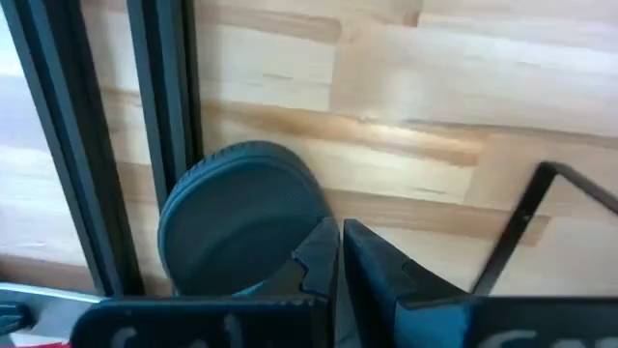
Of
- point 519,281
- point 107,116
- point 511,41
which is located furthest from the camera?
point 519,281

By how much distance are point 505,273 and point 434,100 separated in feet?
0.417

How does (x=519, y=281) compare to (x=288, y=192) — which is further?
(x=519, y=281)

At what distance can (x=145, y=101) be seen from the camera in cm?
14.8

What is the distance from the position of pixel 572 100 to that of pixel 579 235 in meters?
0.085

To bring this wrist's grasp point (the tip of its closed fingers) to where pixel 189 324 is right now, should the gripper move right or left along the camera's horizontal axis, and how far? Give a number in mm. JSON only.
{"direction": "left", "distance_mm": 24}

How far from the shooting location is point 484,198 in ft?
0.580

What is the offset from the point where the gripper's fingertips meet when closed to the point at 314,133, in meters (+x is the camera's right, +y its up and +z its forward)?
(-0.009, 0.042, 0.059)

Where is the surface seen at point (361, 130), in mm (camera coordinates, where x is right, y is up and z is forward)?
(26, 24, 165)

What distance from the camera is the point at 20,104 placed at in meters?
0.176

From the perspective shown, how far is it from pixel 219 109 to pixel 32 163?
0.131 meters

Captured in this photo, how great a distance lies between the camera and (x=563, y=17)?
0.134 metres

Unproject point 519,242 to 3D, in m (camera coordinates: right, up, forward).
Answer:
(0.126, -0.039, 0.188)

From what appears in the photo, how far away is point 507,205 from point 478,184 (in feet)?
0.076

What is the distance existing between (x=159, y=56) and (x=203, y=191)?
6.5cm

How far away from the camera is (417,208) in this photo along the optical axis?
0.184m

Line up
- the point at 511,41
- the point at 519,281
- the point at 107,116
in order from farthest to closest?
the point at 519,281 → the point at 107,116 → the point at 511,41

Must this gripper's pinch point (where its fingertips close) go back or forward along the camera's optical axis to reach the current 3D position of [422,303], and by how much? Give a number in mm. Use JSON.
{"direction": "back", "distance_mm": 61}

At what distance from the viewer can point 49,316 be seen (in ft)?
0.725

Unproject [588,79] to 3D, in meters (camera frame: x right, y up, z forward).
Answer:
(0.129, 0.045, 0.144)

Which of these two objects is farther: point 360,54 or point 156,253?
point 156,253

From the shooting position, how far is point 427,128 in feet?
0.529

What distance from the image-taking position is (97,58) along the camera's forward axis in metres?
0.160

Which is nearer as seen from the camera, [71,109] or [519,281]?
[71,109]

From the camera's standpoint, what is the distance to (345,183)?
7.11 inches

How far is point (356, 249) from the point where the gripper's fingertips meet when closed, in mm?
28

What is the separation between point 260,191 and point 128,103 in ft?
0.301
